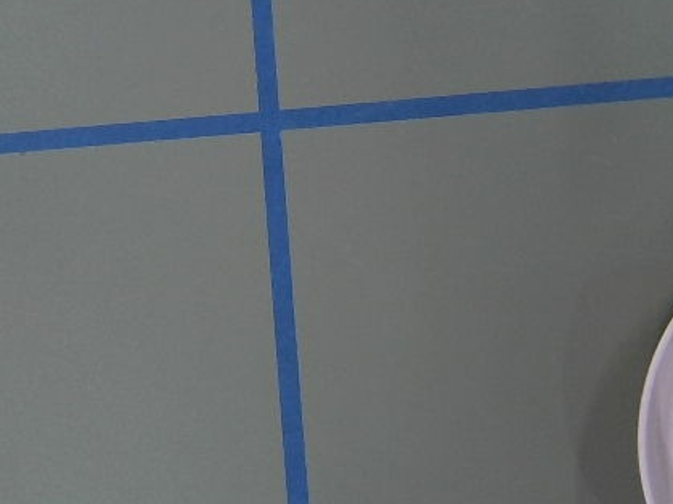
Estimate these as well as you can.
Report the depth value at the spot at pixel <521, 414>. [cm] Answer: 35.6 centimeters
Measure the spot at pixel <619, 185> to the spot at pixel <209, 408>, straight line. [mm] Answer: 222 millimeters
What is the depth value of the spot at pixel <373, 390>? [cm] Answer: 35.7 centimeters
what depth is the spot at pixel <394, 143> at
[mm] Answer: 358 millimeters
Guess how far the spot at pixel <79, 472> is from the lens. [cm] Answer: 35.9 centimeters
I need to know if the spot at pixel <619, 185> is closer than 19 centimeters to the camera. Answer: no
